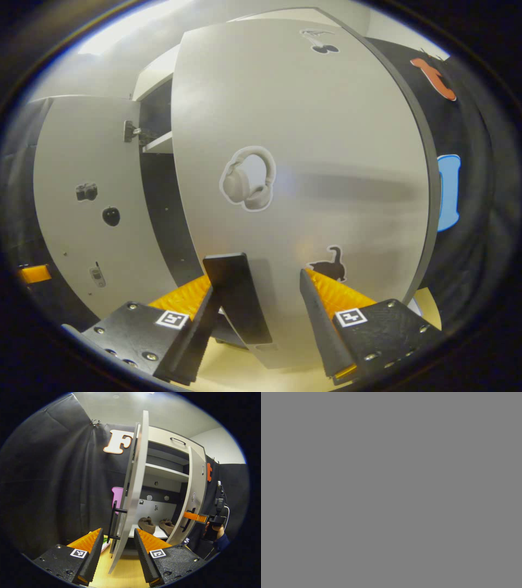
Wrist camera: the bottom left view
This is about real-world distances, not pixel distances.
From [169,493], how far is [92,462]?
0.73m

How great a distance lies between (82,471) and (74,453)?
0.601ft

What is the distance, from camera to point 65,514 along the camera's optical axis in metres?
0.48

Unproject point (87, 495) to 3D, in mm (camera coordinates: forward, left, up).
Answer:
(647, 350, -50)

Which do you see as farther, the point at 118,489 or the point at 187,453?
the point at 118,489

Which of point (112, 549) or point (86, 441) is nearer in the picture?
point (112, 549)

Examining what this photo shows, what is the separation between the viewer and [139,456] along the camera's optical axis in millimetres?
153

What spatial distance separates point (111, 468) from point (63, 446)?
1.460 ft

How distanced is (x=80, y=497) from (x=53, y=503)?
24.7cm

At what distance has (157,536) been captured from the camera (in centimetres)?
46.5

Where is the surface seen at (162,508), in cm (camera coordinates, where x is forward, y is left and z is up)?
(72.2, -29.2, -18.6)

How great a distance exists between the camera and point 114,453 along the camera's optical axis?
2.246 ft

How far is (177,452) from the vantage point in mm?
456

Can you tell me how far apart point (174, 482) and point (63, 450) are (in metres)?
0.93

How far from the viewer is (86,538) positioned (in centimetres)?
9.0

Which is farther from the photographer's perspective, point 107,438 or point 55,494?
point 107,438

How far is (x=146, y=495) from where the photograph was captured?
0.70 meters

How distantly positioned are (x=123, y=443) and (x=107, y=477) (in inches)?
14.88

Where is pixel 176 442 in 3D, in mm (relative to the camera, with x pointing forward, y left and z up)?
(408, -296, 323)

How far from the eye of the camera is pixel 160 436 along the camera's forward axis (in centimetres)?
40.4

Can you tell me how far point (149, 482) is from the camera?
2.312 ft
